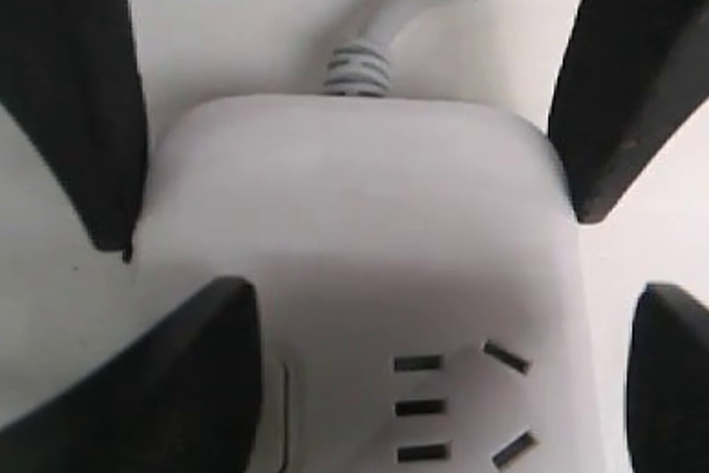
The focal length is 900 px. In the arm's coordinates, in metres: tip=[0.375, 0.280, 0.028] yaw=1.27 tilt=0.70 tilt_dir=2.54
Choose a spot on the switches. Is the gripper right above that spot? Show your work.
Switches: pixel (275, 424)
Where the gripper would land: (419, 394)
Error right in the picture ≈ -0.021 m
Error up in the picture ≈ -0.004 m
Picture right, in the arm's axes = (cos(yaw), sin(yaw)) = (cos(1.27), sin(1.27)) = (0.296, 0.955)
Picture up, in the arm's axes = (-sin(yaw), cos(yaw)) = (-0.955, 0.296)
Move = error right × picture right + error up × picture up = -0.021 × (0.296, 0.955) + (-0.004) × (-0.955, 0.296) = (-0.002, -0.021) m
Goal = tip + move = (0.375, 0.280) + (-0.002, -0.021) = (0.373, 0.259) m
Distance to move = √((-0.002)² + (-0.021)²) = 0.021 m
Lined up (within 0.02 m)? 0.021 ≥ 0.02, so no
